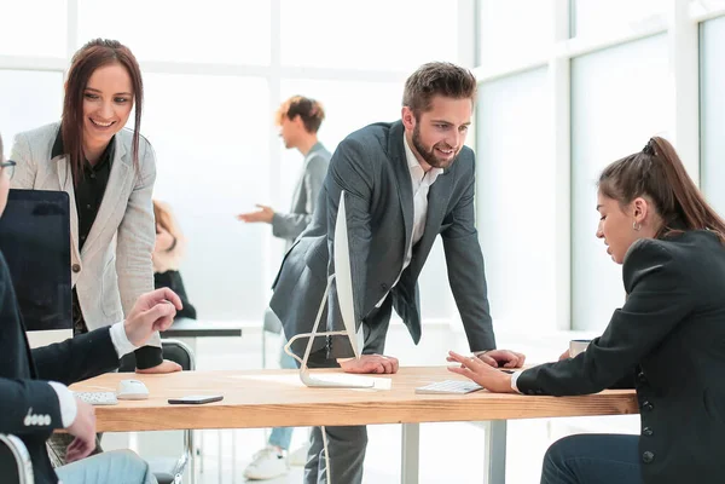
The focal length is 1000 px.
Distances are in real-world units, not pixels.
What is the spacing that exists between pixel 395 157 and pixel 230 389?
0.86 metres

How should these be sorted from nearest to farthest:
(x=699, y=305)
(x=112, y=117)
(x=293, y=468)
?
(x=699, y=305) < (x=112, y=117) < (x=293, y=468)

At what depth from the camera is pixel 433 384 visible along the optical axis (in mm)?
2445

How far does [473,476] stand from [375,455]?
720 millimetres

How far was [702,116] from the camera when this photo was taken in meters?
4.64

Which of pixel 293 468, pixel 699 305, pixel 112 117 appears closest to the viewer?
pixel 699 305

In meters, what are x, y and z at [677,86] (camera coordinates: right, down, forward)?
(1.45, -0.72, 4.64)

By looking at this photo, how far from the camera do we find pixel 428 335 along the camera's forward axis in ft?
24.2

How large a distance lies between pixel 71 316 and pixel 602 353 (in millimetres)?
1293

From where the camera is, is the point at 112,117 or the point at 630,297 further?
the point at 112,117

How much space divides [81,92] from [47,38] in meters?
4.42

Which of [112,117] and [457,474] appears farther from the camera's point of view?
[457,474]

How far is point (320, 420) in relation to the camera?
2160 mm

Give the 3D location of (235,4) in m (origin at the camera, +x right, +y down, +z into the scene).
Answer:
(-0.89, -1.66, 7.01)

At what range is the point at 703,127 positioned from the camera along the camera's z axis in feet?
15.2

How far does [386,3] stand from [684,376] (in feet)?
18.1

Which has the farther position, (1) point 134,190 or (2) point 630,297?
(1) point 134,190

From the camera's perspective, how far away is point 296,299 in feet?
9.84

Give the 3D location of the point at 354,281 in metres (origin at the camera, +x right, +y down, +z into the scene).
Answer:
(-0.02, 0.10, 2.68)

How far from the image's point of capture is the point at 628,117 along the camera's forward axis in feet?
17.3

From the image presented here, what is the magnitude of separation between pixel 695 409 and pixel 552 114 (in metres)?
4.00

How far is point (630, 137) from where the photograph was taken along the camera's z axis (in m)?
5.26

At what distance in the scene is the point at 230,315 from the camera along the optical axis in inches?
282
